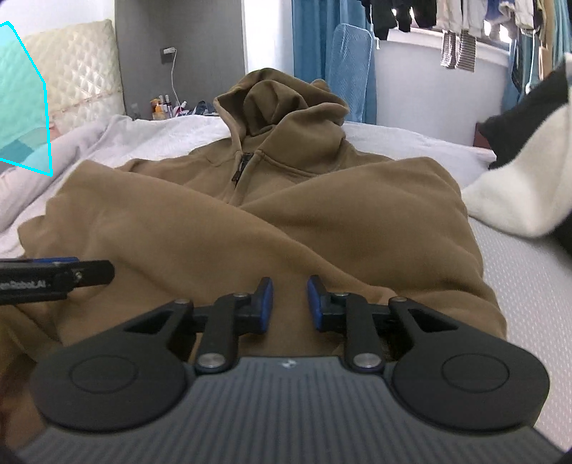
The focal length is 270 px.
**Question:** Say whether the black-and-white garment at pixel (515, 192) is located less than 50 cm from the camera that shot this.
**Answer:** yes

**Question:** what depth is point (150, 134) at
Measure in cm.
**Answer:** 63.4 cm

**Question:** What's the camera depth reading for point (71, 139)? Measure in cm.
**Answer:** 49.7 cm

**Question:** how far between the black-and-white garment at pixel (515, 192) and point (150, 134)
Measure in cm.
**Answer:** 79.3 cm

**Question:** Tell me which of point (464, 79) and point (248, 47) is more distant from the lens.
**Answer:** point (464, 79)

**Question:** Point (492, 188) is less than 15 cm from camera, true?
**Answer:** no

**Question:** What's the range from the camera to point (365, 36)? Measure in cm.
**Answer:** 114.0 cm

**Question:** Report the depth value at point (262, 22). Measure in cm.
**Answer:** 117.2 cm

